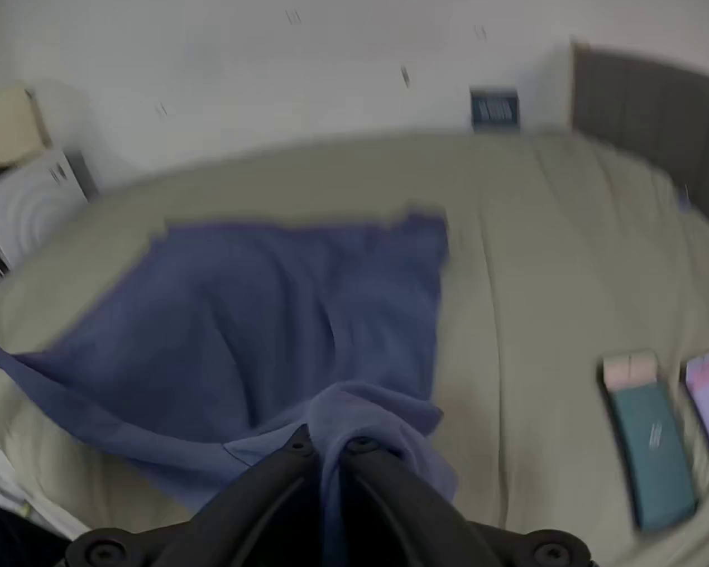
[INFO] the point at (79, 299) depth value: 17.1 inches
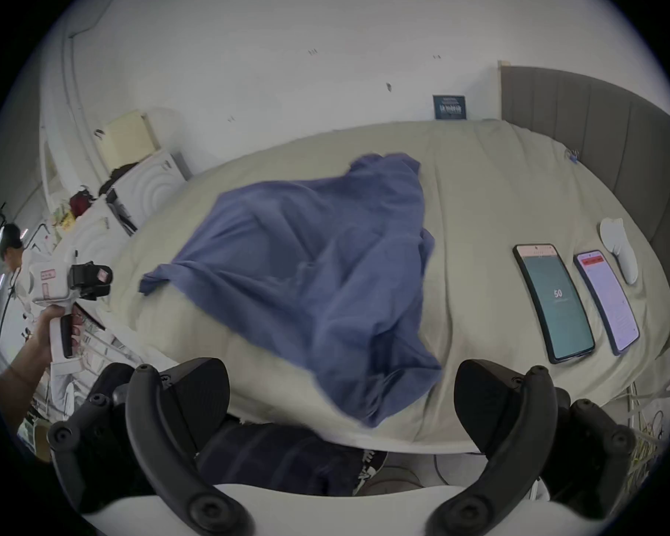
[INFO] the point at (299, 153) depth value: 28.7 inches
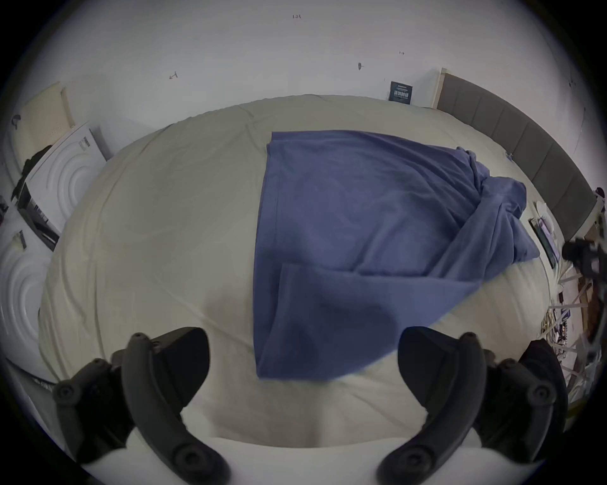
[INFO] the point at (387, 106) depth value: 23.5 inches
